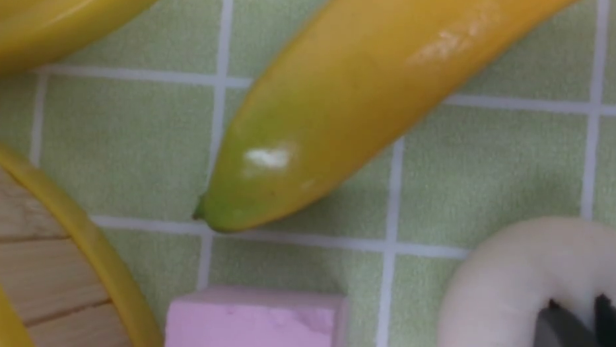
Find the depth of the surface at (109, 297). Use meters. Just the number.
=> 0.141
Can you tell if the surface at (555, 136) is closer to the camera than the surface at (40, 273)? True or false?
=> False
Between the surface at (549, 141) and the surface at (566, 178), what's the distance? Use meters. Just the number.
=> 0.010
